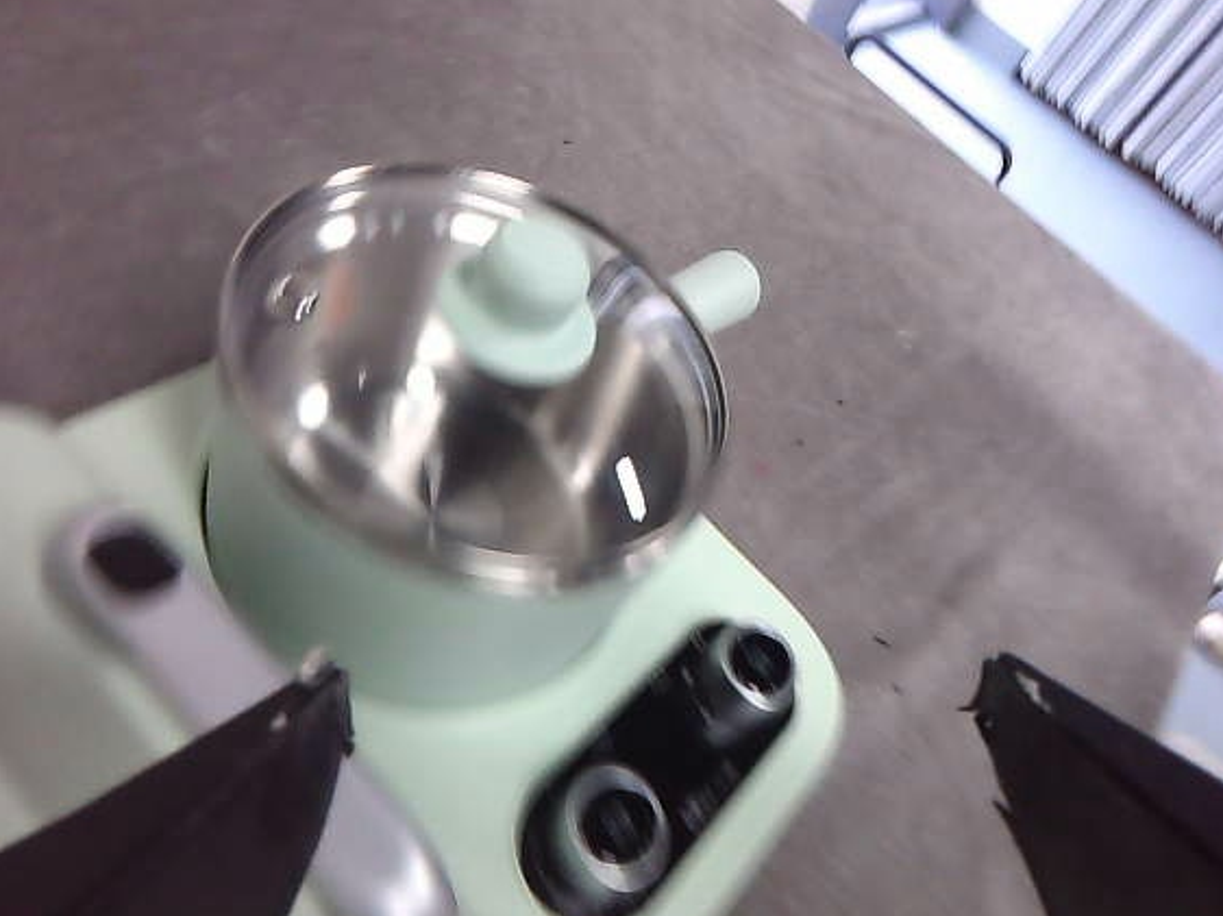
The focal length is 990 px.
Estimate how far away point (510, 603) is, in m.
0.268
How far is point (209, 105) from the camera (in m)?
0.526
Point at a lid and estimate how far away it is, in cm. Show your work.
Pixel: (460, 366)
Endpoints: (240, 246), (699, 505)
Size in the image = sqrt((699 - 240)^2 + (505 - 246)^2) = 527 px
True size: about 15.3 cm
Depth = focal length * true size / size in the image = 990 * 15.3 / 527 = 28.7 cm
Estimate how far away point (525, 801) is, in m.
0.314
